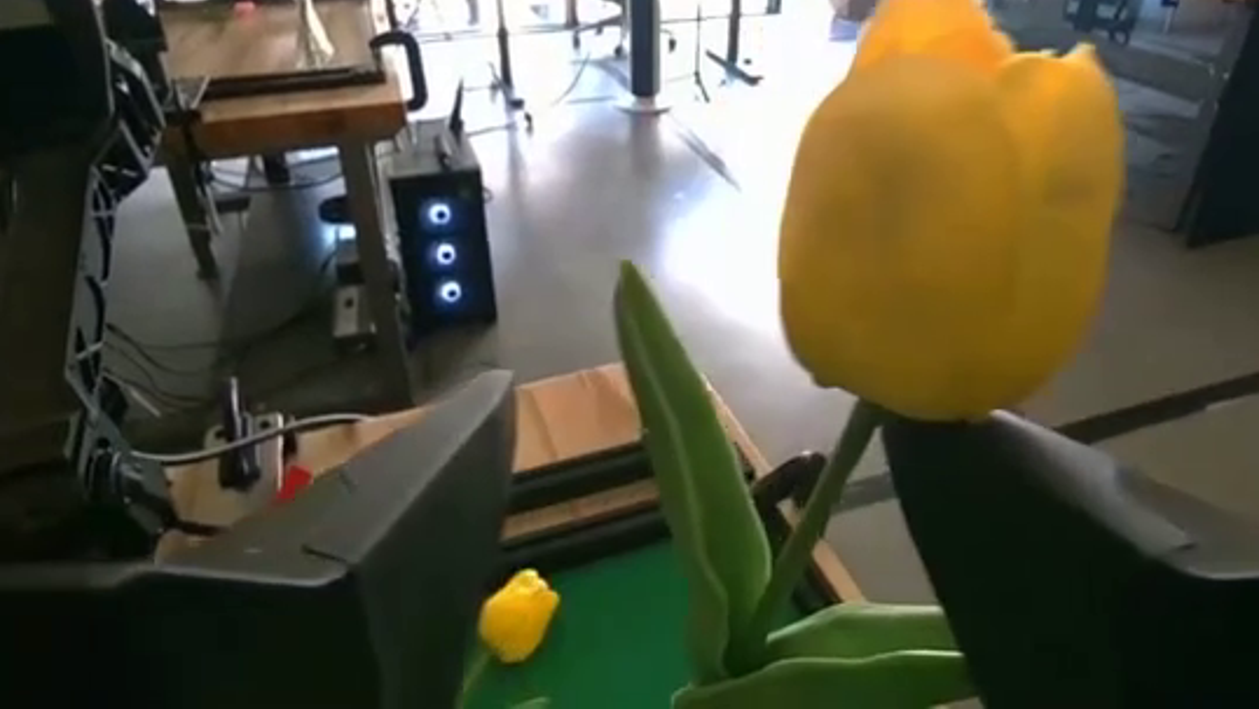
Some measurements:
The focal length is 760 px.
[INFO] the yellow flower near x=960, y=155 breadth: 3 centimeters
